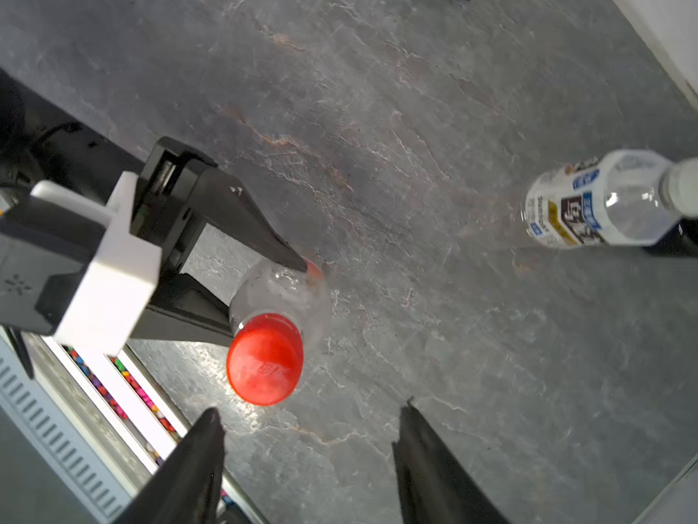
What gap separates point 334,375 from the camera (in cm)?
37.9

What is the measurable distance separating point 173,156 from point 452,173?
32.6 cm

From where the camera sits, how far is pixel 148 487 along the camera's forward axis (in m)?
0.065

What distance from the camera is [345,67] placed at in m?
0.375

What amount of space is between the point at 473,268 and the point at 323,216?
0.187 m

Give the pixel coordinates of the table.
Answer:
(394,113)

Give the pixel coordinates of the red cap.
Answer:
(265,366)

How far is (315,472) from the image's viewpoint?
377mm

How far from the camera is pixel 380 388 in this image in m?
0.390

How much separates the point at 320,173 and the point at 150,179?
0.233m

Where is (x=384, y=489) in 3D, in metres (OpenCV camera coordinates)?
(0.037, 0.241, 0.393)

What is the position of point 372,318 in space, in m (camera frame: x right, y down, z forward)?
(0.025, 0.060, 0.387)

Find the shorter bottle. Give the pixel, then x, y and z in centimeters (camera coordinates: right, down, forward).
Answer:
(594, 209), at (16.4, -3.4, 24.2)

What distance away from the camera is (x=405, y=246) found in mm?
393

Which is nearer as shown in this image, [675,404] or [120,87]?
[120,87]

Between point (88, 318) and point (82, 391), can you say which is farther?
point (82, 391)

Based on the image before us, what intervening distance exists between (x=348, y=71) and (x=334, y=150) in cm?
8.9

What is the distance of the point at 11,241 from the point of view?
0.284 feet

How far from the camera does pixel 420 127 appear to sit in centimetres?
39.4

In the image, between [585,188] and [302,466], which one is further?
[302,466]
